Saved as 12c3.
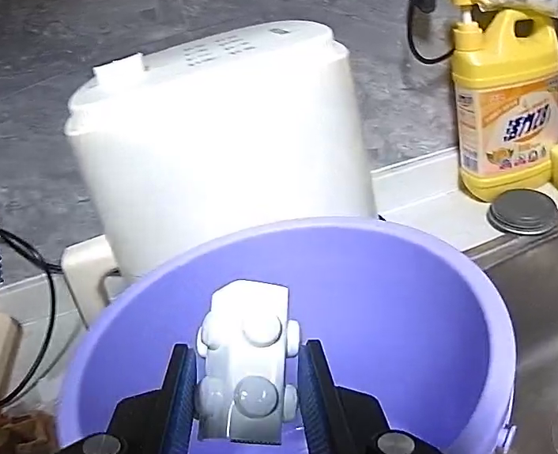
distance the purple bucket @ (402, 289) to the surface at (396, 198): 34.1 centimetres
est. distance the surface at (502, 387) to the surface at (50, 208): 48.7 centimetres
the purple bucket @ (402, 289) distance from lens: 25.3 centimetres
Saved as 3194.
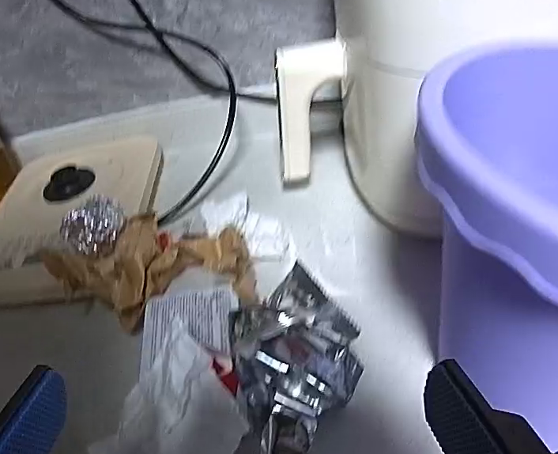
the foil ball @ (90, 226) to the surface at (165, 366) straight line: 14.6 centimetres
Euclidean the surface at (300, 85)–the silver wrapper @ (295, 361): 20.8 centimetres
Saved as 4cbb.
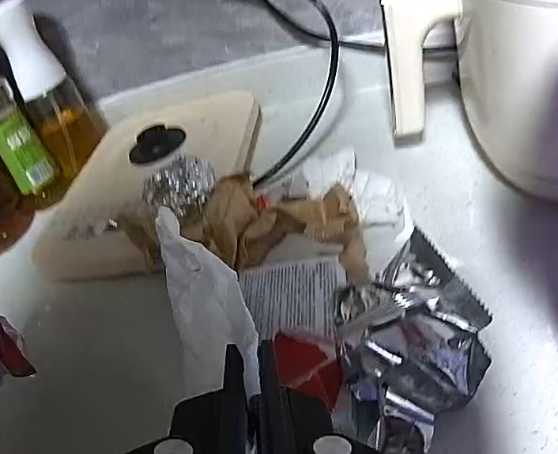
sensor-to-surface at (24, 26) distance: 38.8 centimetres
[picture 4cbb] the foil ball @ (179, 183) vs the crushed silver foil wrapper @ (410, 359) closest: the crushed silver foil wrapper
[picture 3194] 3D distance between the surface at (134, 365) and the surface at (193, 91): 31.0 centimetres
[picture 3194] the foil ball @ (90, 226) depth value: 33.1 centimetres
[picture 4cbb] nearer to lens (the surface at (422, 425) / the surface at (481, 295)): the surface at (422, 425)
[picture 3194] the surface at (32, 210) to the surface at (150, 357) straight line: 23.5 centimetres
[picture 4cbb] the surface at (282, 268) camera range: 28.0 centimetres
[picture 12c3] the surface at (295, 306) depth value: 28.9 centimetres
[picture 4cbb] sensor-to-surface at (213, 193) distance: 29.9 centimetres
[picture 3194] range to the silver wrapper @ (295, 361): 24.5 centimetres
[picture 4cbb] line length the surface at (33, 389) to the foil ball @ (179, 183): 17.3 centimetres
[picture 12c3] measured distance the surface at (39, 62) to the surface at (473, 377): 46.4 centimetres
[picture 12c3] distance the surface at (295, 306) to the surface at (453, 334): 10.3 centimetres
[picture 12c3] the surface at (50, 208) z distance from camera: 49.9 centimetres
